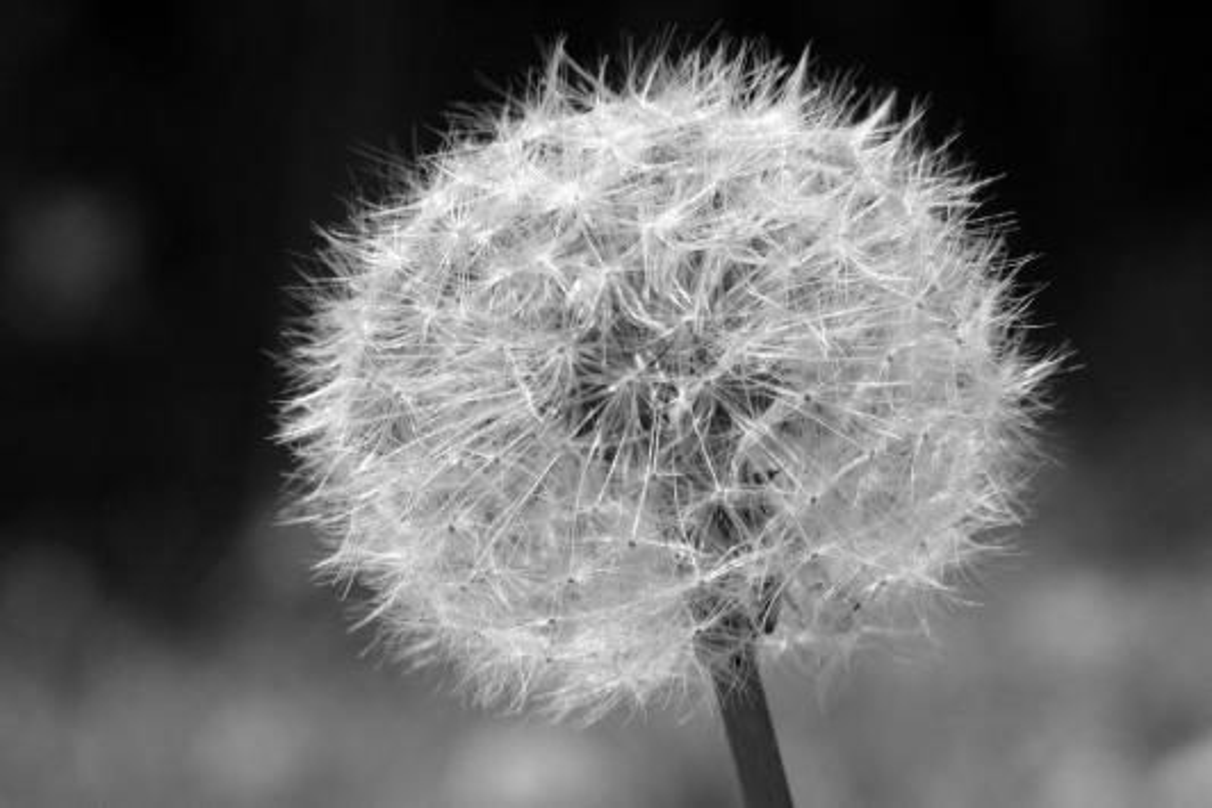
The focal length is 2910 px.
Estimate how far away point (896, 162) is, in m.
0.191
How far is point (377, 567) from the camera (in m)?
0.188
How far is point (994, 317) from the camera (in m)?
0.188
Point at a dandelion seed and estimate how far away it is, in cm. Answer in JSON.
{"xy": [659, 385], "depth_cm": 17.4}
